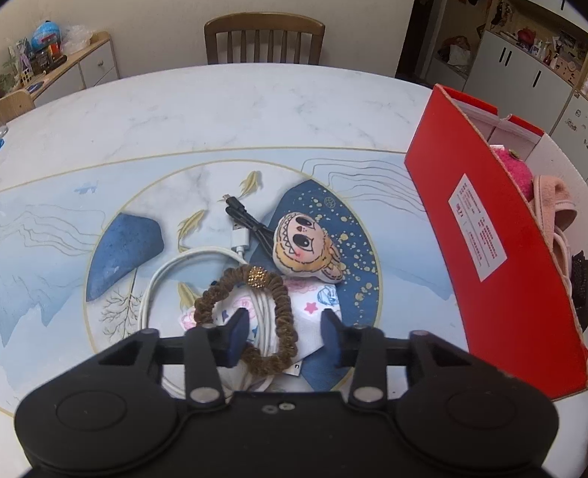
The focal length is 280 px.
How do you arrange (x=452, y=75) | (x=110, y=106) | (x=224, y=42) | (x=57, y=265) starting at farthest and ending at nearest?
(x=452, y=75), (x=224, y=42), (x=110, y=106), (x=57, y=265)

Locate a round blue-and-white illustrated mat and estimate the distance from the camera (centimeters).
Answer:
[126, 238], 20.1 centimeters

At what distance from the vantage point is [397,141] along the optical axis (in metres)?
0.317

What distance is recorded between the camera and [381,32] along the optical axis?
877mm

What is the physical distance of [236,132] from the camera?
29.5 cm

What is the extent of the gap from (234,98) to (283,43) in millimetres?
732

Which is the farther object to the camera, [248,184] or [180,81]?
[180,81]

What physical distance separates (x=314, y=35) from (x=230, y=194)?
34.61 inches

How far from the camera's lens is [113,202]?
223 millimetres

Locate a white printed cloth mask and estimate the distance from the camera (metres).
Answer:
(312, 305), 0.171 metres

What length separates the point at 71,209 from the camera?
21.4cm

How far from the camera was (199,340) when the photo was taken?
0.279ft

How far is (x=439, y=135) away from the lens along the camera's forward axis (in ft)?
0.687

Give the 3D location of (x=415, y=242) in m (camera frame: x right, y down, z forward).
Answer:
(0.105, 0.003, 0.224)

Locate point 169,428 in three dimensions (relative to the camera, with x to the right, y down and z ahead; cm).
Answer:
(-2.6, 3.9, 4.3)

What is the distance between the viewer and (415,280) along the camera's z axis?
20.2 centimetres

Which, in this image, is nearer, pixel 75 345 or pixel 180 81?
pixel 75 345

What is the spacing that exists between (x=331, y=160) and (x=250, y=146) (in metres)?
0.086

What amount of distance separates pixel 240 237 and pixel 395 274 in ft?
0.400
